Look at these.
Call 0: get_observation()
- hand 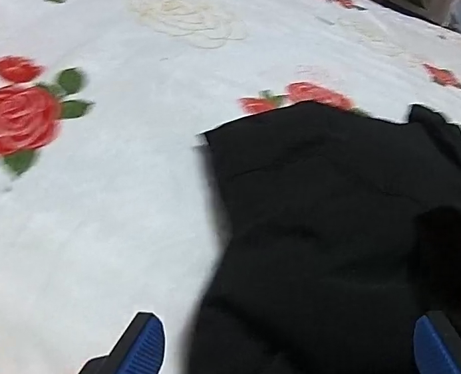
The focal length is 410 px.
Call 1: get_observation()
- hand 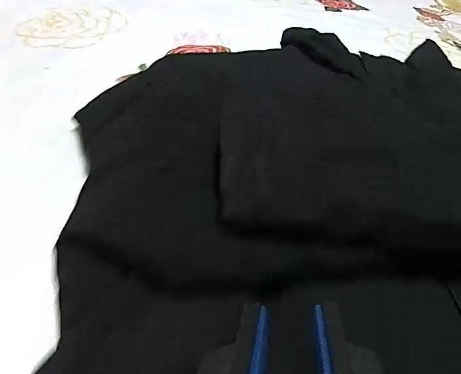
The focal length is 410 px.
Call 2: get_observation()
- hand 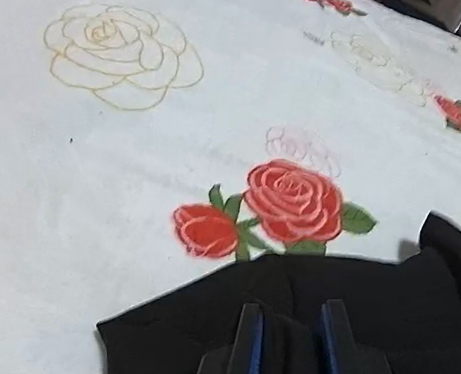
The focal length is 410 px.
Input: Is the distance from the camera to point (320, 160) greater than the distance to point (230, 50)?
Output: Nope.
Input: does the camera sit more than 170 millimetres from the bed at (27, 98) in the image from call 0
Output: Yep.
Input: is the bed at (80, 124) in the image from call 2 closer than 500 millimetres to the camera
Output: Yep.
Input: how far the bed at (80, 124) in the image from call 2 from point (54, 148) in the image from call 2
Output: Just about 35 millimetres.
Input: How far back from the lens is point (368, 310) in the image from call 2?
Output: 227 millimetres, roughly.
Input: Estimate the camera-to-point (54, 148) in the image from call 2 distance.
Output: Estimated at 297 millimetres.
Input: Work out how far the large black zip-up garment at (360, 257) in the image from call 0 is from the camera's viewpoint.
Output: The large black zip-up garment at (360, 257) in the image from call 0 sits about 251 millimetres away.
